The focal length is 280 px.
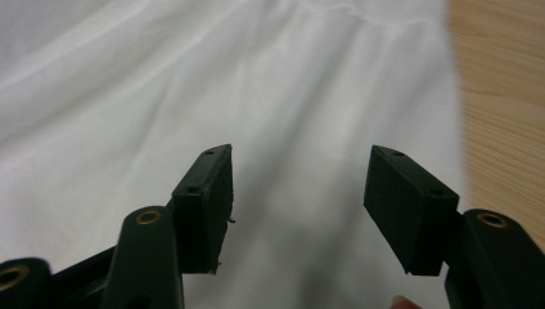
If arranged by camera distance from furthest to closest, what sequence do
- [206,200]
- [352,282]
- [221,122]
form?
[221,122], [352,282], [206,200]

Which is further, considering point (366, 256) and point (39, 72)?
point (39, 72)

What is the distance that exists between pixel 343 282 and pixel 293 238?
0.029 metres

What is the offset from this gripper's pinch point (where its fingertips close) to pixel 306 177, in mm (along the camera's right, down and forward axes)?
(10, 6, 40)

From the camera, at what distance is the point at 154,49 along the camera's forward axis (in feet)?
0.663

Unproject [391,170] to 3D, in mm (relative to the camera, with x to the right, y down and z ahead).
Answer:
(36, 5, 84)

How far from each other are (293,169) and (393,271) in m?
0.069

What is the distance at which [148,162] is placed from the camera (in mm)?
160

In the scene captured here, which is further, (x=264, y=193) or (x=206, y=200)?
(x=264, y=193)

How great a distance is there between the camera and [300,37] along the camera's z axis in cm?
20.9

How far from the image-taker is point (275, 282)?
0.414 feet

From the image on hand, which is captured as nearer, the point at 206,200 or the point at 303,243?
the point at 206,200

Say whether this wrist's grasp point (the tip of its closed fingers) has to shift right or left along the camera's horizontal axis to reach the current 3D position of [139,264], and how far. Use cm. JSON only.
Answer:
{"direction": "left", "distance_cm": 3.4}

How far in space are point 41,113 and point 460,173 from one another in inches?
9.91

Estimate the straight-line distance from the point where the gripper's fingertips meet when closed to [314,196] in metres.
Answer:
0.040

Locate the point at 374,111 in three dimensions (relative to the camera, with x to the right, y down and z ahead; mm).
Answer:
(64, -27, 174)

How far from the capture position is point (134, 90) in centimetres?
18.6

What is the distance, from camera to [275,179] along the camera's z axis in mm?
153

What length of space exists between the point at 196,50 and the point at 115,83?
0.195ft

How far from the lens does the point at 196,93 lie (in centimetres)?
18.5

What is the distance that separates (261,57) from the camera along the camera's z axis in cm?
20.0

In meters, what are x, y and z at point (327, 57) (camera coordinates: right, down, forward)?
(0.039, -0.069, 0.199)

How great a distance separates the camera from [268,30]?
21.4cm

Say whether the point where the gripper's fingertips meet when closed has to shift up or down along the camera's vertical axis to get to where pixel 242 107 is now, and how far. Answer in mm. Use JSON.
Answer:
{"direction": "up", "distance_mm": 36}

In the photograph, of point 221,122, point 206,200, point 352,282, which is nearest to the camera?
point 206,200

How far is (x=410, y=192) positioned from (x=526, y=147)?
0.143 m

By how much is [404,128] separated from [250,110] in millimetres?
95
